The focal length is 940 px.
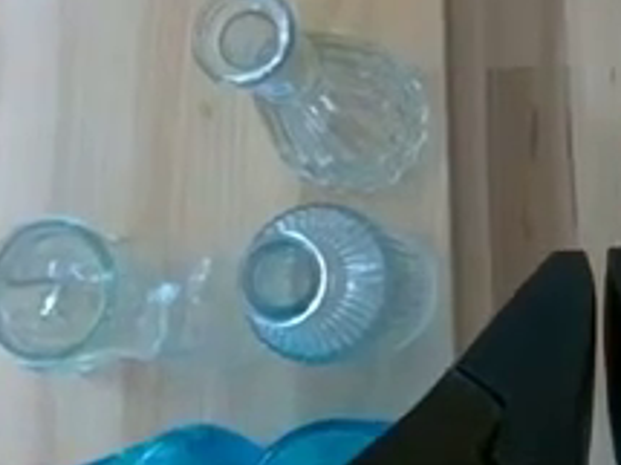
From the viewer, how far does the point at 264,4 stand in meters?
0.309

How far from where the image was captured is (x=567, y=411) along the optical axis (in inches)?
2.63

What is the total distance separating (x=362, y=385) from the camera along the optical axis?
0.435 meters

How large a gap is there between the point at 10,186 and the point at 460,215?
245 mm

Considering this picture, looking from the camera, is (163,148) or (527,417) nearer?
(527,417)

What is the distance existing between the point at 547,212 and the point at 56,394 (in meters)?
0.267

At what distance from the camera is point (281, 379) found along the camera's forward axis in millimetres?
447

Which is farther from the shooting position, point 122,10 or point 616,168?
point 122,10

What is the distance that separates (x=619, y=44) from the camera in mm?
453

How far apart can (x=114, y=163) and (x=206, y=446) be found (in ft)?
0.573

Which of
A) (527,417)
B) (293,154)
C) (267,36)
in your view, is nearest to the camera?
(527,417)

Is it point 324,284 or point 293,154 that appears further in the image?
point 293,154

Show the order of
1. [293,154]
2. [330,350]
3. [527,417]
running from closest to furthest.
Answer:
[527,417]
[330,350]
[293,154]

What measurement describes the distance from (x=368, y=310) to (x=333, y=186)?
111mm

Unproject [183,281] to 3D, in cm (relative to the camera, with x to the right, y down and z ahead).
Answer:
(-5.6, 2.2, 46.7)

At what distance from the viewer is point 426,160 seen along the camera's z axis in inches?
17.07

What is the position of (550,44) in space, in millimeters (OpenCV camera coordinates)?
(123, -96, 464)

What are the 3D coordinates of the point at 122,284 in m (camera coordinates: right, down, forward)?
(-0.058, 0.016, 0.328)

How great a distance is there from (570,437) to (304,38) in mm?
269

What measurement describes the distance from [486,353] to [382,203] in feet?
1.188

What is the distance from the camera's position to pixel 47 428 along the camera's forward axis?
0.524 m

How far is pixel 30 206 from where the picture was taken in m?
0.541

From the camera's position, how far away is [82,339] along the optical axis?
1.052 ft
